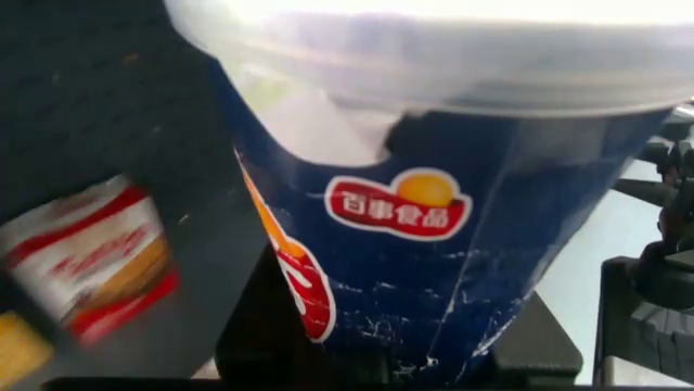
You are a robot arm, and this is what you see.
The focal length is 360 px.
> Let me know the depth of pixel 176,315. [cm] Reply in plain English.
The z-distance from the camera to pixel 176,315 is 36.4cm.
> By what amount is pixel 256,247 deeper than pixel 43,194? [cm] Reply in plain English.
The camera's distance to pixel 256,247 is greater than its distance to pixel 43,194 by 19.1cm.
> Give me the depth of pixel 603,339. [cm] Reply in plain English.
Pixel 603,339 appears at a camera distance of 44.6cm.
